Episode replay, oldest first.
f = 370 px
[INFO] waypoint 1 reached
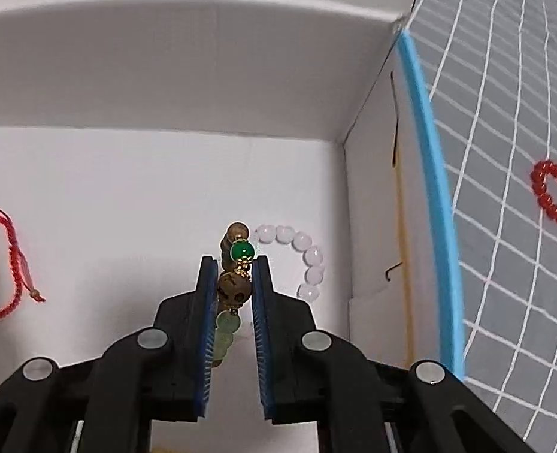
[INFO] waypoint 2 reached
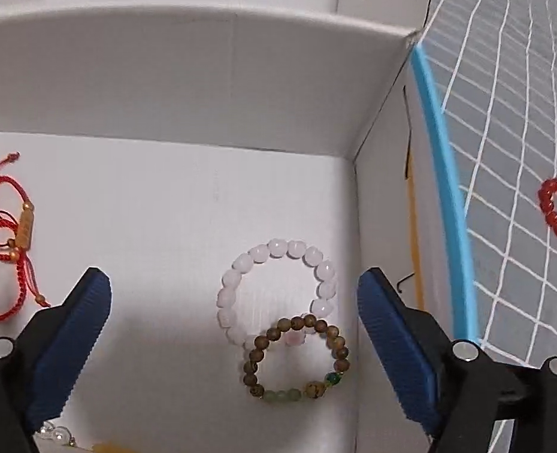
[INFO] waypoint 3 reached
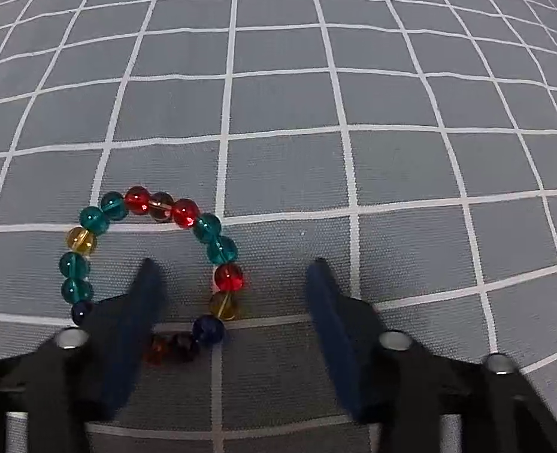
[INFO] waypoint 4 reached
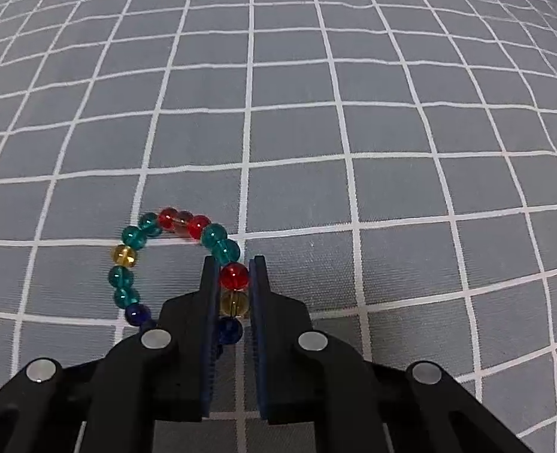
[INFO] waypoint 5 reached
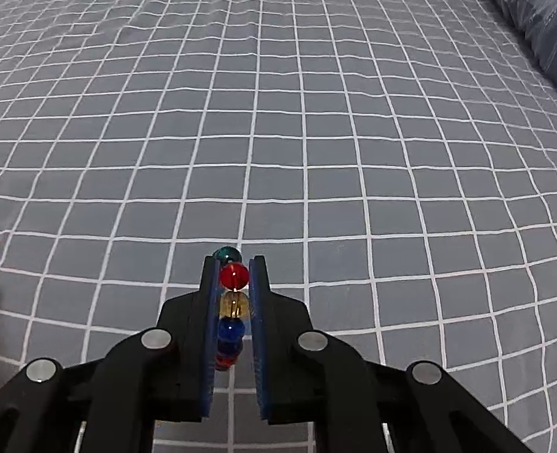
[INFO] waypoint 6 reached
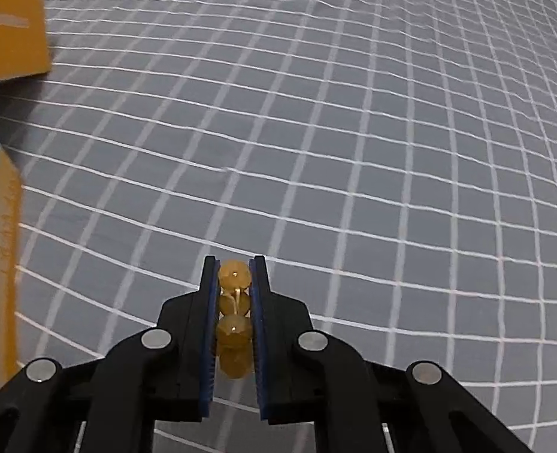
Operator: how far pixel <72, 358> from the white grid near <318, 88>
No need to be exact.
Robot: ~35 cm
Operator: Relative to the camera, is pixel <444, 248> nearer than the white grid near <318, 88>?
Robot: Yes
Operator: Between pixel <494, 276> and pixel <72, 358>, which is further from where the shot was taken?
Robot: Pixel <494, 276>
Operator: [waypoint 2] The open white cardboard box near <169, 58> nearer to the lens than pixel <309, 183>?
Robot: Yes
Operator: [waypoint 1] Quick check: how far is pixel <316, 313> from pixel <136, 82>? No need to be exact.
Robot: ~18 cm
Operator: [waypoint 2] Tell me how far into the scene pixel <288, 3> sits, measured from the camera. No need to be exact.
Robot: ~34 cm
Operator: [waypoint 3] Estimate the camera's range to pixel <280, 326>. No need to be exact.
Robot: ~12 cm
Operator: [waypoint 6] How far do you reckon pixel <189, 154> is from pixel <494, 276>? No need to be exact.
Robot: ~29 cm
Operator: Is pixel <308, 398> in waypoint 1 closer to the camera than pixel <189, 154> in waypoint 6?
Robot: Yes
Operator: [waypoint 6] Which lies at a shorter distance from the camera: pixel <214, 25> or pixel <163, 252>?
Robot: Pixel <163, 252>
